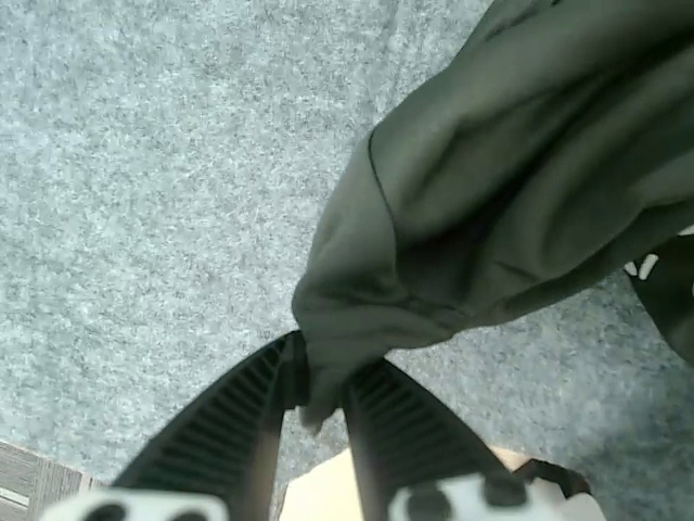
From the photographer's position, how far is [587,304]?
0.608 feet

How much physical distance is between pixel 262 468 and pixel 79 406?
180mm

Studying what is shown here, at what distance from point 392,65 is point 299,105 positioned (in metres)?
0.04

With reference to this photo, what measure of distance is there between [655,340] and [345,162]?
0.443 ft

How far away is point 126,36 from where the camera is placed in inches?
7.70

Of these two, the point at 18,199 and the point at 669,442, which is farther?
the point at 18,199

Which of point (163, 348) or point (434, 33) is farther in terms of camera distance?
point (163, 348)

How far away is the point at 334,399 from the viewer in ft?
0.41

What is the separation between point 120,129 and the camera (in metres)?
0.20

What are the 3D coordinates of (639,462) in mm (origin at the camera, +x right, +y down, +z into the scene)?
(115, 78, 191)

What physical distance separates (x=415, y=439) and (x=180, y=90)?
16.5 centimetres

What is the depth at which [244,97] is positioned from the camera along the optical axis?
0.19 m

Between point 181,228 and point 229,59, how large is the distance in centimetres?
7.1

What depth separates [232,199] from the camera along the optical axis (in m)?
0.20

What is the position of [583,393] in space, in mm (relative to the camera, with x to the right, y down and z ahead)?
(92, 51, 190)

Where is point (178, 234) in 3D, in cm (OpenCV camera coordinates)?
(-7.1, -1.1, 20.9)

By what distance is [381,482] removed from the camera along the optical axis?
0.08 metres

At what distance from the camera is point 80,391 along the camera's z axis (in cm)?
23.1

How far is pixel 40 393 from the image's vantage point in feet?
0.77

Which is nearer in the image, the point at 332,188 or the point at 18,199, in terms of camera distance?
the point at 332,188

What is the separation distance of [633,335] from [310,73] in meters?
0.16
